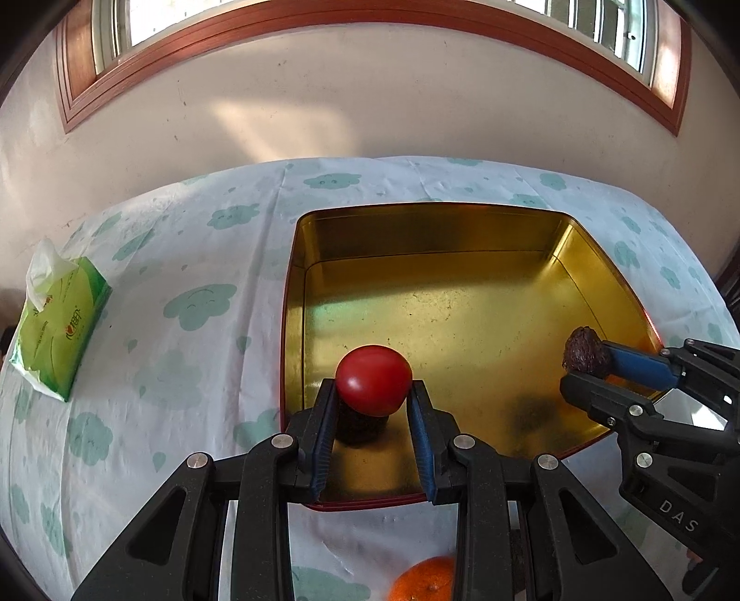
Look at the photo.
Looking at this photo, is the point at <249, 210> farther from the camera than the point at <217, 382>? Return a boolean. True
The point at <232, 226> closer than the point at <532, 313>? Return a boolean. False
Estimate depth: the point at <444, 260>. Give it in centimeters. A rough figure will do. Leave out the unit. 23
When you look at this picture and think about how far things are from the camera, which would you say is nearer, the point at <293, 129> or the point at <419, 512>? point at <419, 512>
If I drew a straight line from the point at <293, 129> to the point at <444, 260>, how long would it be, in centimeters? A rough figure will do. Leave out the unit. 39
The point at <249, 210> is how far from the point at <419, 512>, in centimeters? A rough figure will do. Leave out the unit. 31
